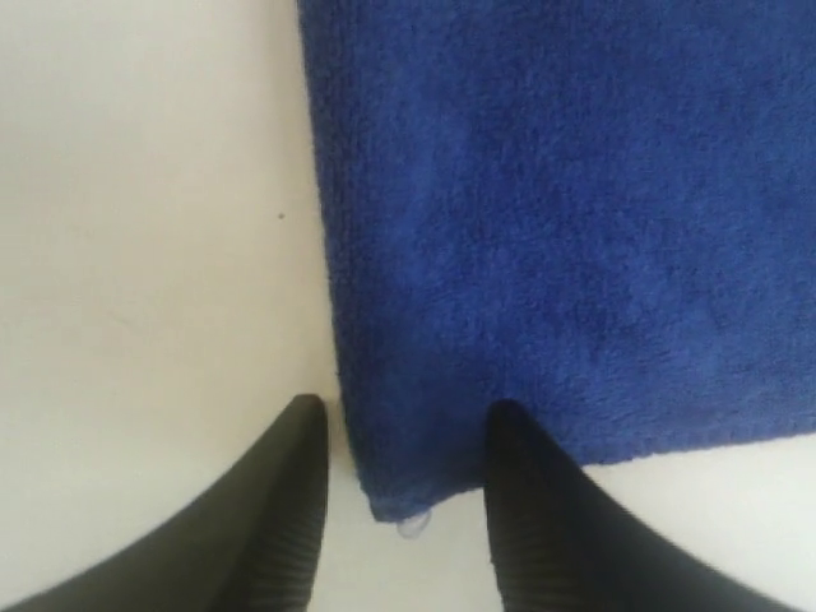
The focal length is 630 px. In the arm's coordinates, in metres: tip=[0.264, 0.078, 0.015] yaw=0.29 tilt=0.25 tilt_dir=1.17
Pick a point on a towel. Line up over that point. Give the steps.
Towel: pixel (568, 185)
Spot straight below the gripper: (400, 436)
Error right in the picture: about 0.034 m
Error up in the picture: about 0.049 m
Picture right, in the arm's axes = (cos(yaw), sin(yaw)) = (cos(0.29), sin(0.29)) = (0.958, 0.286)
Picture up, in the arm's axes = (-sin(yaw), cos(yaw)) = (-0.286, 0.958)
Move = error right * picture right + error up * picture up = 0.034 * (0.958, 0.286) + 0.049 * (-0.286, 0.958) = (0.019, 0.057) m
Goal = tip + move = (0.264, 0.078) + (0.019, 0.057) = (0.283, 0.135) m
Length of the move = sqrt(0.019^2 + 0.057^2) = 0.060 m
Lined up before moving (within 0.02 m)? 0.060 >= 0.02, so no
